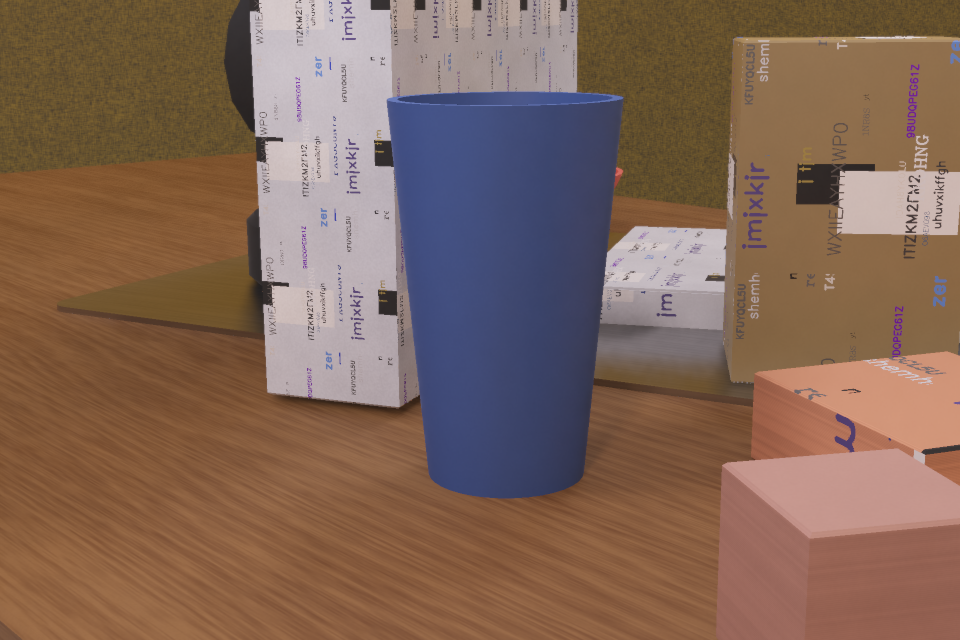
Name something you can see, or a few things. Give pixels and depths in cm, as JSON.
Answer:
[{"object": "box", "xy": [842, 201], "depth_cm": 45.8}]

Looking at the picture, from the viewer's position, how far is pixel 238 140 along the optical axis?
10.137 ft

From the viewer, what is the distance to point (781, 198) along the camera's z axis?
0.460 m

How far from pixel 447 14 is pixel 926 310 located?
199 mm

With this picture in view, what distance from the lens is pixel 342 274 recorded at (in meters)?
0.447

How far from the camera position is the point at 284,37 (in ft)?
1.429

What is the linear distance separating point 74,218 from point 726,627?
0.726 meters

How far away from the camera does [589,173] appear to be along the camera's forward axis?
0.353 m

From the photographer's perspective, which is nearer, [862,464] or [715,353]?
[862,464]

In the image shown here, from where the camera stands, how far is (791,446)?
0.381 metres

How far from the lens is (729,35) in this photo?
11.509ft

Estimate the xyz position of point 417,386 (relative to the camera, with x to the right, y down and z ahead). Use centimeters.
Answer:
(-2.2, 2.3, 46.2)

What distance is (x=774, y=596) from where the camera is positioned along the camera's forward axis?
0.838 ft

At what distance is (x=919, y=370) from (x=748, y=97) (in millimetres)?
116

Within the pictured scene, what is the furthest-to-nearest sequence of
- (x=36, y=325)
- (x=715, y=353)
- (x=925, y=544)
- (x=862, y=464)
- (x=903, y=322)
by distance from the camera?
(x=36, y=325)
(x=715, y=353)
(x=903, y=322)
(x=862, y=464)
(x=925, y=544)

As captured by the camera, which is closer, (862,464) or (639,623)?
(862,464)

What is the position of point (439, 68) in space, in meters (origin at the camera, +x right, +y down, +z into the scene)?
(-0.014, -0.088, 0.458)
